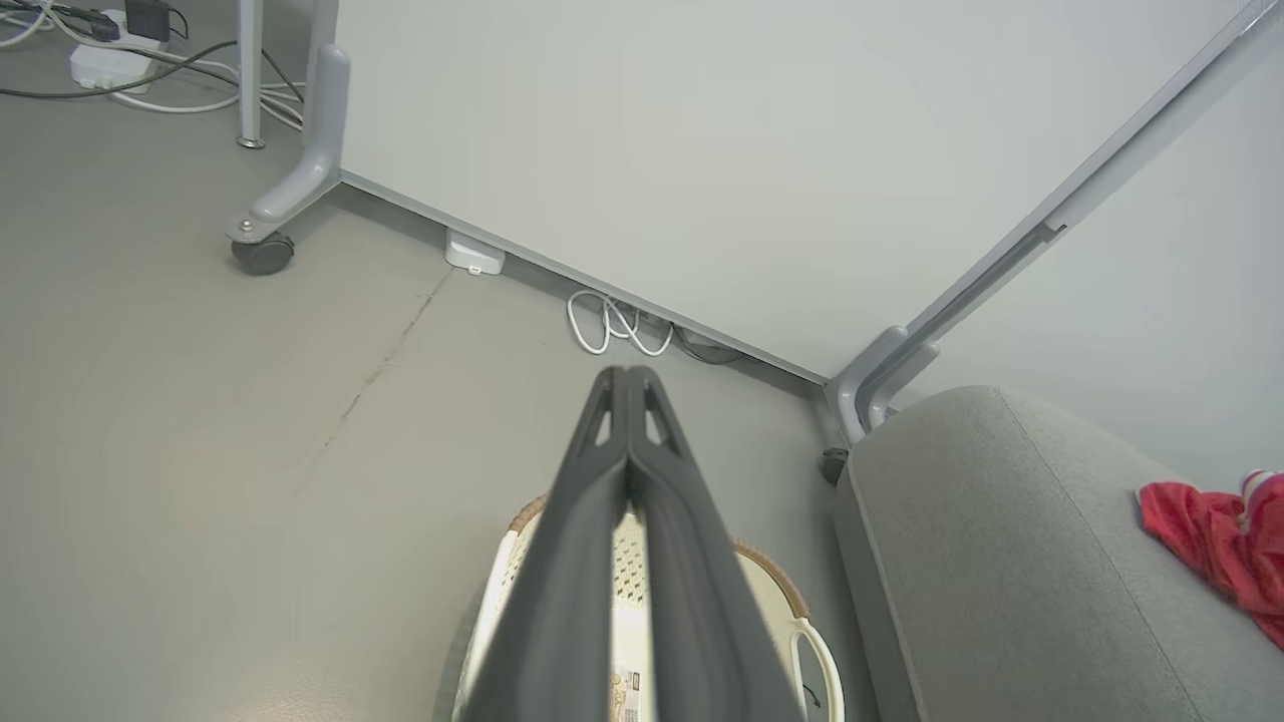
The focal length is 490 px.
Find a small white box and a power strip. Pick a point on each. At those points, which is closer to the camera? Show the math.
Small white box: pixel (469, 254), depth: about 79.9 cm
Power strip: pixel (104, 68), depth: about 71.4 cm
Depths: 71.4 < 79.9
Closer to the camera: power strip
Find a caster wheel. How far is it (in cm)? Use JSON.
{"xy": [265, 257], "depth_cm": 60.5}
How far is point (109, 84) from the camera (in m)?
0.702
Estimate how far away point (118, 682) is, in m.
0.326
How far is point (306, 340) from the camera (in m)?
0.587
